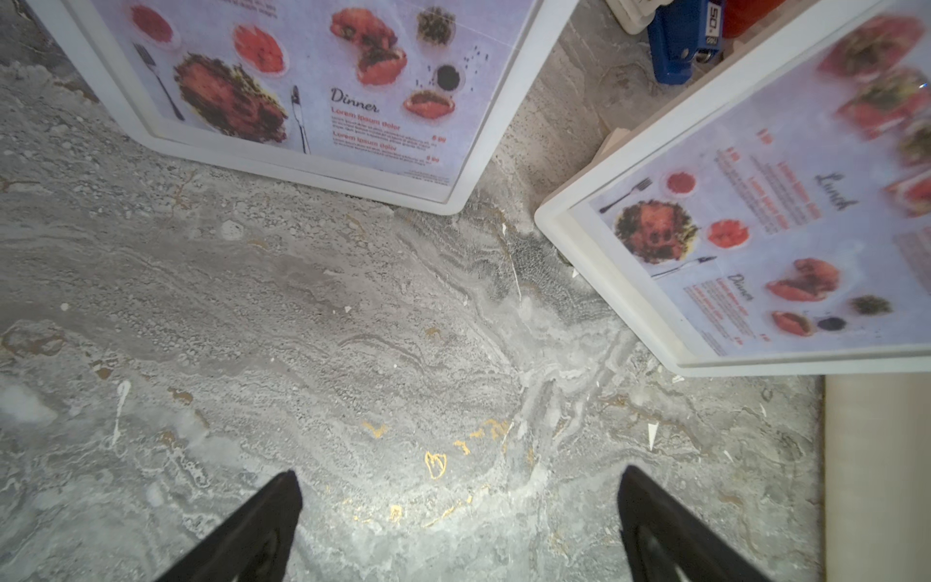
Query: If something struck the white menu holder seen at (816, 23) on its left as seen in the photo, would the white menu holder seen at (816, 23) move toward the edge or the middle of the frame?
Options: the edge | the middle
Result: the edge
Query: Swinging the camera to the left, is the white menu holder seen at (816, 23) lost from view later or earlier than the middle of the current shot?
Options: earlier | later
Result: earlier
